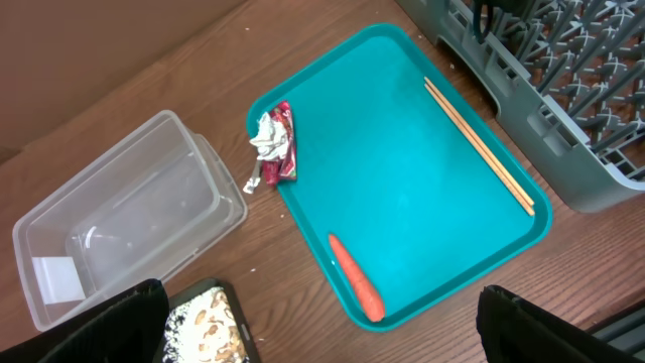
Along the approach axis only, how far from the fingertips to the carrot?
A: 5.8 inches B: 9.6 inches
B
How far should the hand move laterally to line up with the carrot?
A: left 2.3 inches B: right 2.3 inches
B
